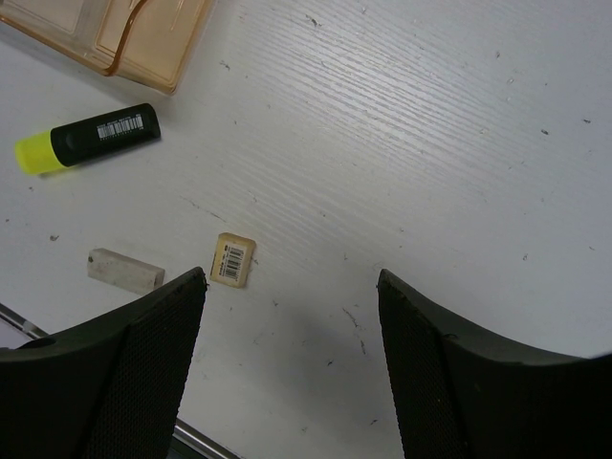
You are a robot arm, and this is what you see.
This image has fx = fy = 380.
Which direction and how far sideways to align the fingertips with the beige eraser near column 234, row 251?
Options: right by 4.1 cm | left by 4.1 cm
left by 4.1 cm
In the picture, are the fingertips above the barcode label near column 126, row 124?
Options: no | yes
no
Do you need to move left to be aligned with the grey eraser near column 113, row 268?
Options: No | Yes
Yes
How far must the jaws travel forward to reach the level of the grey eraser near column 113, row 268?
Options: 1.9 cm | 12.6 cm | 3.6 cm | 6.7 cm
6.7 cm
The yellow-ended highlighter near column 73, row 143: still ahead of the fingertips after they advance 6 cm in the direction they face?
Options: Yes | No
Yes
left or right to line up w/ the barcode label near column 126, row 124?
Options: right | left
left
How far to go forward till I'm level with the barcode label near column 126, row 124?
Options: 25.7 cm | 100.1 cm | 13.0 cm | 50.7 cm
13.0 cm
